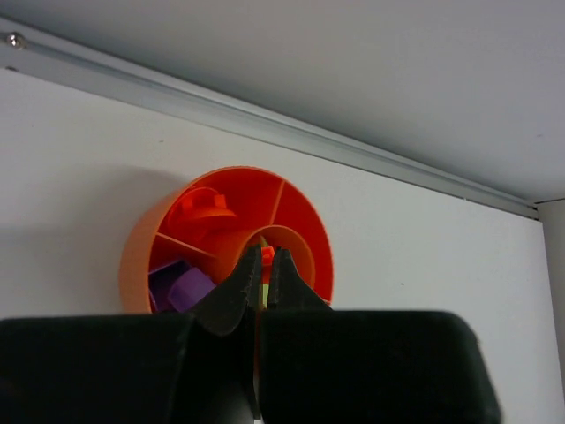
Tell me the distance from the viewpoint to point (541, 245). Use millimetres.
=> 858 millimetres.
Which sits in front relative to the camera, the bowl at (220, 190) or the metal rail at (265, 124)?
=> The bowl.
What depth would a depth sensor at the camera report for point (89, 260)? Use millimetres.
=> 259 millimetres.
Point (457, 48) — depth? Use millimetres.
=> 312 millimetres.
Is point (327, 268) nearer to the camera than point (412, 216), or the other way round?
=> Point (327, 268).
